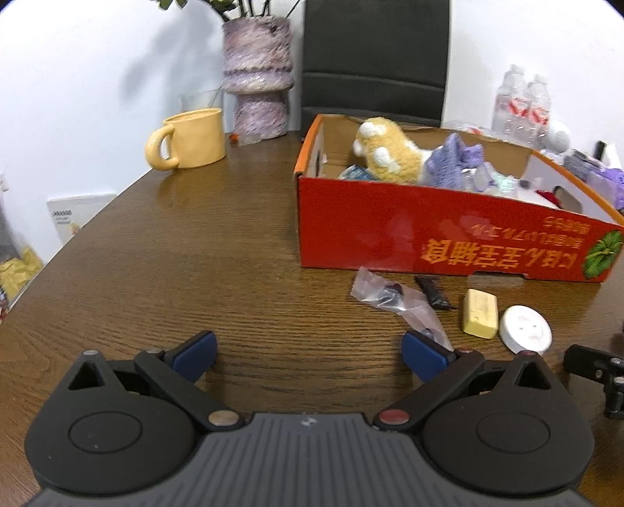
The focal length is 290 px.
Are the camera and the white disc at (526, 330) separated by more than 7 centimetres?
yes
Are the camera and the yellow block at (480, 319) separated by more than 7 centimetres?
yes
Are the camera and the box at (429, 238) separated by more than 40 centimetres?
no
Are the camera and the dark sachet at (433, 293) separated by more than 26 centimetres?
no
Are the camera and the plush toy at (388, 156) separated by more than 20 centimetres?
yes
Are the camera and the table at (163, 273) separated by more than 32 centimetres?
no
